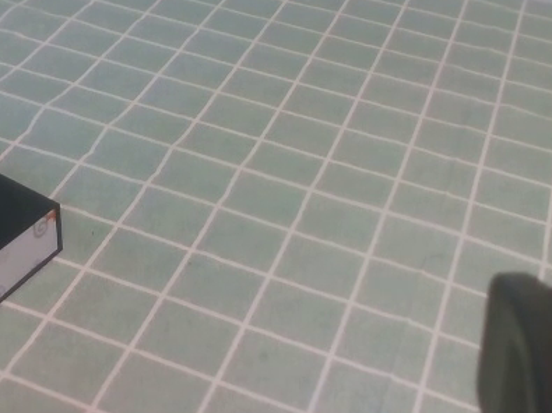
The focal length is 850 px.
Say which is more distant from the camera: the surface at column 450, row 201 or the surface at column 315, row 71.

surface at column 315, row 71

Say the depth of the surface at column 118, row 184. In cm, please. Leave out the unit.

57.1

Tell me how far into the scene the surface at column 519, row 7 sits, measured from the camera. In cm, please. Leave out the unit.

82.0

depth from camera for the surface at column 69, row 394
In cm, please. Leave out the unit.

43.9

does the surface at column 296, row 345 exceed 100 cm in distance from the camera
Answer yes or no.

No

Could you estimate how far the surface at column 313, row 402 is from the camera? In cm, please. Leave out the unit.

45.2

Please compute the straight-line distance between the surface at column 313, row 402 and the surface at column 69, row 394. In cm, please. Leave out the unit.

12.8

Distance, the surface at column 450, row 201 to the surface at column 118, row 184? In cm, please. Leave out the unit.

22.8

